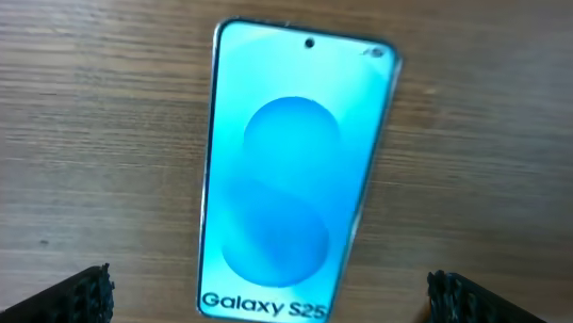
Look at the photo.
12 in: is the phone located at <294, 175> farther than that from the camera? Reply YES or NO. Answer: NO.
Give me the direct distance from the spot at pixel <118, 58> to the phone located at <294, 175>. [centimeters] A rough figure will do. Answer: 9 cm.
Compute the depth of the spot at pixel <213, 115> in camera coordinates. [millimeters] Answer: 139 mm.
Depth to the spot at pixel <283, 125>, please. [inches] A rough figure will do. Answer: 6 in.
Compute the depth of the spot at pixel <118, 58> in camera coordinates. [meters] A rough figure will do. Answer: 0.14 m.
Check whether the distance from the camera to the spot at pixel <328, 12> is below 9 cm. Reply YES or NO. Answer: NO.
